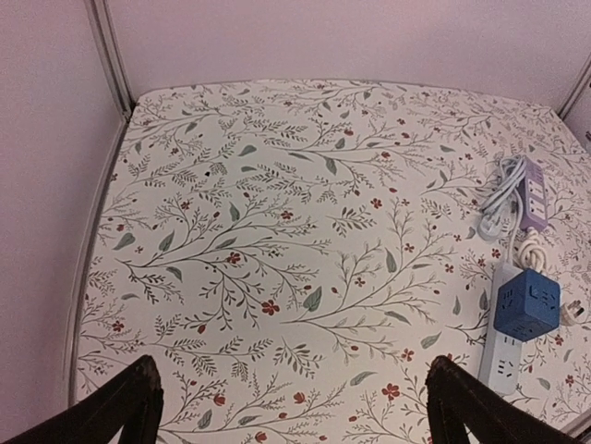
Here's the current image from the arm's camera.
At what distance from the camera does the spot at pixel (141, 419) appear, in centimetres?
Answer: 7.8 cm.
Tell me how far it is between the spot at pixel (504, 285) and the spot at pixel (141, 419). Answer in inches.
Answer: 15.3 in.
